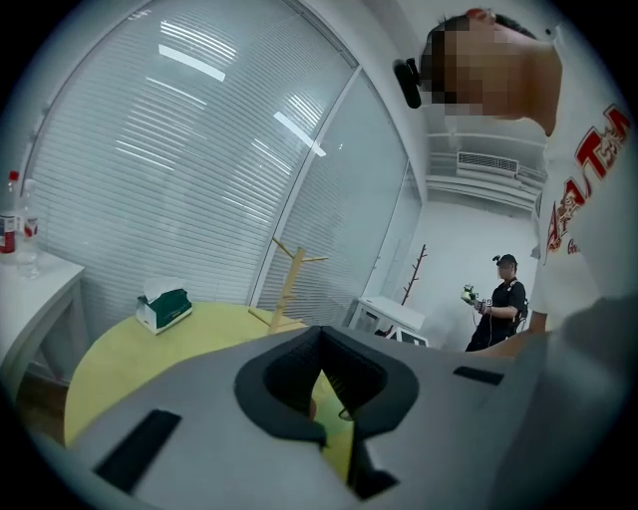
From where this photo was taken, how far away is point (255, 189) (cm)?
54.9 centimetres
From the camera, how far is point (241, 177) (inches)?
19.6 inches
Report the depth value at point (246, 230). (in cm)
57.6 centimetres
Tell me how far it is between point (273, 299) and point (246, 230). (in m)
0.382 metres
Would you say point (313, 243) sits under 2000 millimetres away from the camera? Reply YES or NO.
YES
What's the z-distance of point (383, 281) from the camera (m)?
1.730 metres
